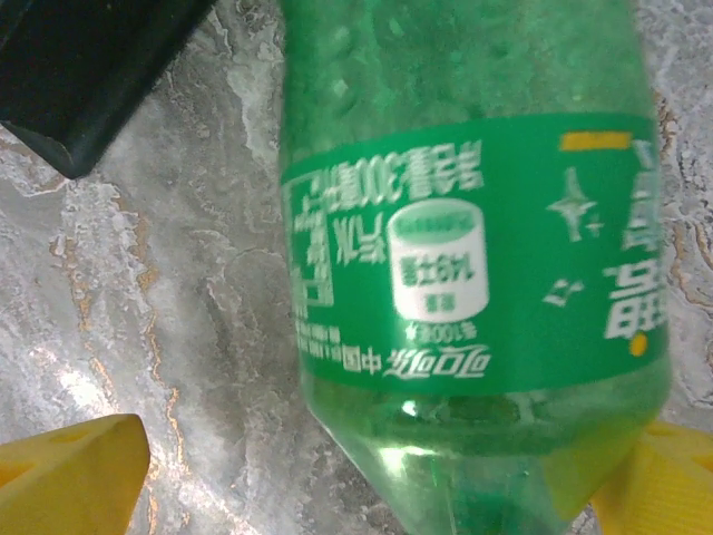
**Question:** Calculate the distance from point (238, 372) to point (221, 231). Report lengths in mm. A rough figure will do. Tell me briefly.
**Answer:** They're about 38mm apart.

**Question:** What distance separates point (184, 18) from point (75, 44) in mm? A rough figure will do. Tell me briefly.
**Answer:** approx 30mm

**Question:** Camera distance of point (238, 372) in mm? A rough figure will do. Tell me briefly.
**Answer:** Estimated at 115mm.

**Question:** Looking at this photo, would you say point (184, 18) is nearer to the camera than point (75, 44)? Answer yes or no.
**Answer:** no

